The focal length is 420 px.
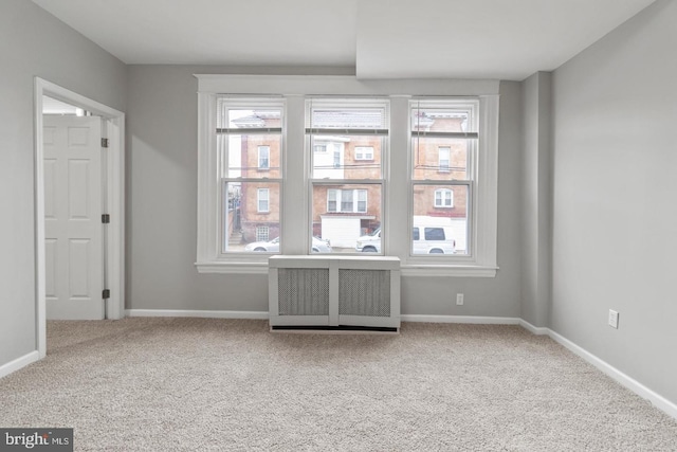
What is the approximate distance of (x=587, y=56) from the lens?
323 centimetres

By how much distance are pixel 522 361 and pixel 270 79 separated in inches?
133

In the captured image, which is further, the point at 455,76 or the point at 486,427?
the point at 455,76

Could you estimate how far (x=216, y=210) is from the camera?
13.9 feet

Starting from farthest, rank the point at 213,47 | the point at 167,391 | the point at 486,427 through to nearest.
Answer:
the point at 213,47 → the point at 167,391 → the point at 486,427

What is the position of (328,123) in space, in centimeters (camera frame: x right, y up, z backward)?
(-10, 104, -423)

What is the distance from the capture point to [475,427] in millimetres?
2186

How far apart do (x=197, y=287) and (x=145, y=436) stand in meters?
2.30

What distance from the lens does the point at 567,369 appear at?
3.01 m

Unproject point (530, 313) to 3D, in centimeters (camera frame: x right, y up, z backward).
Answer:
(183, -84, -398)

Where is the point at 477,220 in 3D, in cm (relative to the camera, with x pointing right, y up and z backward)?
(140, 5, -419)

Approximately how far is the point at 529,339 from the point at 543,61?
2415 mm

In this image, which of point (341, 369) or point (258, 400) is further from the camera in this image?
point (341, 369)

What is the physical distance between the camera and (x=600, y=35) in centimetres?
303

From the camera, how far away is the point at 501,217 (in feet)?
13.7

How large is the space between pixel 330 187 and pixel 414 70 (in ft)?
4.51

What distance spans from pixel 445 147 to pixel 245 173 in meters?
2.06

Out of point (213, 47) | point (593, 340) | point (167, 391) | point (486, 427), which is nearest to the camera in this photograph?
point (486, 427)

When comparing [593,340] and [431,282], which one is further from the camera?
[431,282]

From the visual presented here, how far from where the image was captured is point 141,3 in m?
2.94

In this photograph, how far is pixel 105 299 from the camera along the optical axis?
4.13 m

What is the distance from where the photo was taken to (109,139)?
4.06 meters

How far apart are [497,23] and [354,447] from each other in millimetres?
2776
